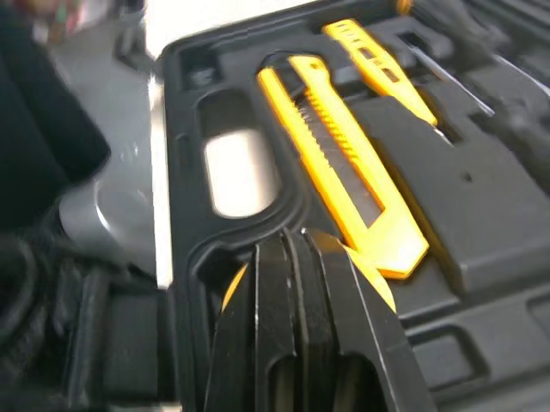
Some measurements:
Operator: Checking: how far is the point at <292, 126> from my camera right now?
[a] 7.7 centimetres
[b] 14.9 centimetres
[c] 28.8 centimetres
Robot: b
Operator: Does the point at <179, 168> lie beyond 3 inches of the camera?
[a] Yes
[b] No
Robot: a
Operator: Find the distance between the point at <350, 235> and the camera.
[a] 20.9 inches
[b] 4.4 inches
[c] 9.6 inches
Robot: b
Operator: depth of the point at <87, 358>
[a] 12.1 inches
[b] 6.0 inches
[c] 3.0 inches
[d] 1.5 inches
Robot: c
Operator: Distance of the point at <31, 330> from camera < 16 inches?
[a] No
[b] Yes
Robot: b
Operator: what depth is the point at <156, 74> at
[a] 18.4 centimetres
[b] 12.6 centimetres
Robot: a
